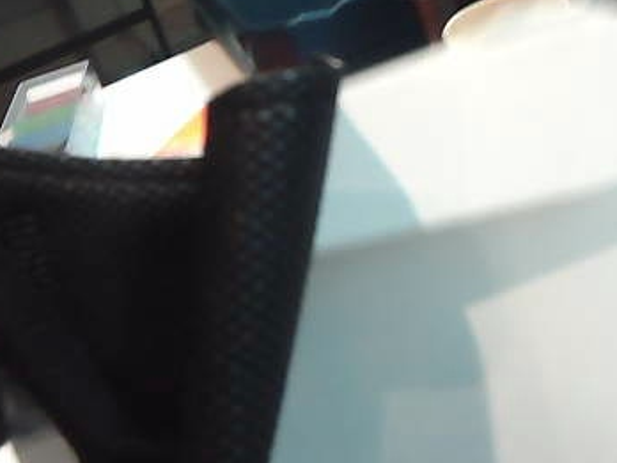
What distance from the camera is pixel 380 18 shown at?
625 millimetres

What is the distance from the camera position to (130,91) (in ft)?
2.74

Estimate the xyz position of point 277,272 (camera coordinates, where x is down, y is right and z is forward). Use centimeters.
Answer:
(0.4, -0.3, 7.1)

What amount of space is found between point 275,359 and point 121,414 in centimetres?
1.9

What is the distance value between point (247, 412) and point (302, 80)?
0.03 meters

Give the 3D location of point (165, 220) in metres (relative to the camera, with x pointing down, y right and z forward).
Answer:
(-0.001, -0.014, 0.078)

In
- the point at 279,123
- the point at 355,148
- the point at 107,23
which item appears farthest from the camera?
the point at 107,23

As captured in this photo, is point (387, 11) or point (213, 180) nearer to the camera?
point (213, 180)

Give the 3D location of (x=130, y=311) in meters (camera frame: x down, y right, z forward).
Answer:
(0.008, -0.018, 0.080)

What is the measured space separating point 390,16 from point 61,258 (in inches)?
22.88

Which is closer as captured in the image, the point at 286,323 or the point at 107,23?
the point at 286,323

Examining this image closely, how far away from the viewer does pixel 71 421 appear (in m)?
0.08

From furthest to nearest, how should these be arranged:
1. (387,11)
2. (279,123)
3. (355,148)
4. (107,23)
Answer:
(107,23), (387,11), (355,148), (279,123)

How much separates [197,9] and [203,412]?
83.4cm

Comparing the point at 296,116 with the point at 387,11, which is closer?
the point at 296,116

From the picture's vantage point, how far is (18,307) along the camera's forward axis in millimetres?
82

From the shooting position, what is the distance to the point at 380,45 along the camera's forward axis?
0.64 meters

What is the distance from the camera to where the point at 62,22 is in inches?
97.32

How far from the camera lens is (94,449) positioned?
3.23 inches

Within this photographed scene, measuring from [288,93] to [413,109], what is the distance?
3.3cm

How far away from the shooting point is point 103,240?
0.257 feet

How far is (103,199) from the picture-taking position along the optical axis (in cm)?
7.7
